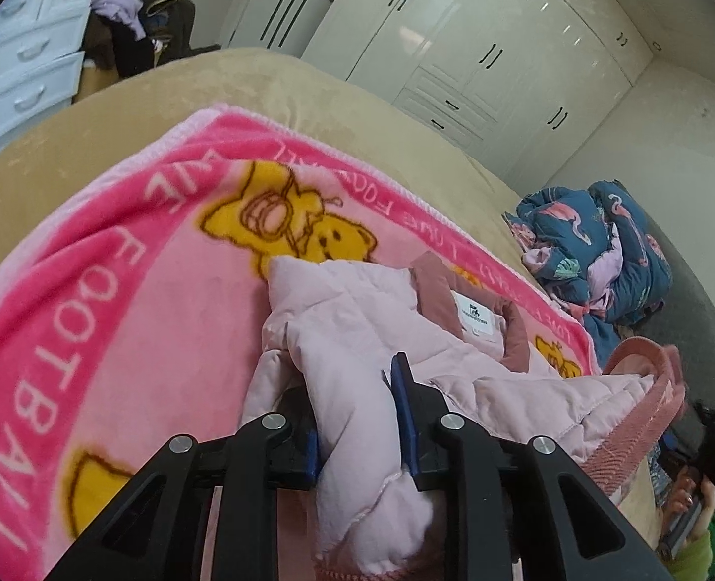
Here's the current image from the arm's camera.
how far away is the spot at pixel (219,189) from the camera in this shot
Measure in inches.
12.3

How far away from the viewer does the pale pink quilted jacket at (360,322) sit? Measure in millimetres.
230

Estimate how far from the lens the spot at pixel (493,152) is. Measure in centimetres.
225.3

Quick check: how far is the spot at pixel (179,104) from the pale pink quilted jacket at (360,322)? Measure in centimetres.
52.8

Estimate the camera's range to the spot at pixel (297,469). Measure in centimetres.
6.7

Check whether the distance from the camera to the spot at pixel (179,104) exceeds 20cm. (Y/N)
Y.

